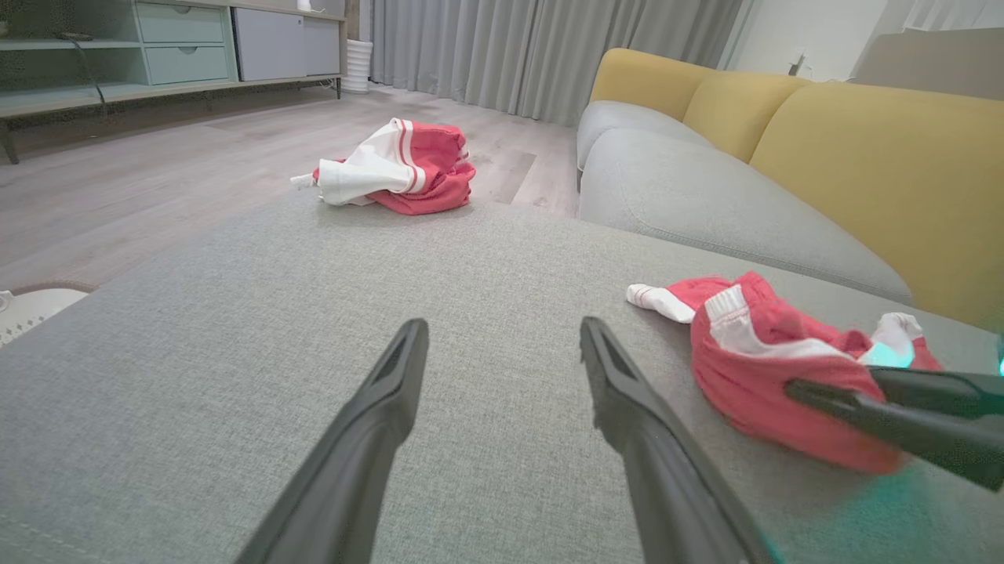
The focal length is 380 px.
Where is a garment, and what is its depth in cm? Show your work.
Pixel: (405, 171)
Opposite edges: (379, 202), (390, 122)
Span in pixels = √((390 - 379)² + (202 - 122)²) = 81 px
True span ≈ 8.7 cm
Distance = focal length · true span / span in pixels = 380 · 8.7 / 81 = 40.8 cm
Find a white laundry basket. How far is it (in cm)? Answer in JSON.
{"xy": [361, 48], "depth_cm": 278.0}
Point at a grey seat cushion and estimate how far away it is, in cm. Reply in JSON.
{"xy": [671, 190], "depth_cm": 76.3}
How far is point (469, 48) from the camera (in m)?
3.335
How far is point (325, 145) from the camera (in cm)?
175.2
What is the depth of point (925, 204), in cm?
70.6
